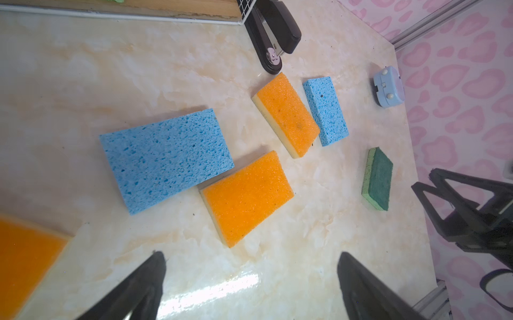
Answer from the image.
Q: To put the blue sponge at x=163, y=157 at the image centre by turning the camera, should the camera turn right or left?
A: left
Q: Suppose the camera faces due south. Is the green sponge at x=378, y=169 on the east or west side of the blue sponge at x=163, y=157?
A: west
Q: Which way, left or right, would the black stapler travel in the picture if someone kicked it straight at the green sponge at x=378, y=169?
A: right
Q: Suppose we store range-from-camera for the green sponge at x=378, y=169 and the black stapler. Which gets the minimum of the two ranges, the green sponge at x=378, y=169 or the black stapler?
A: the black stapler
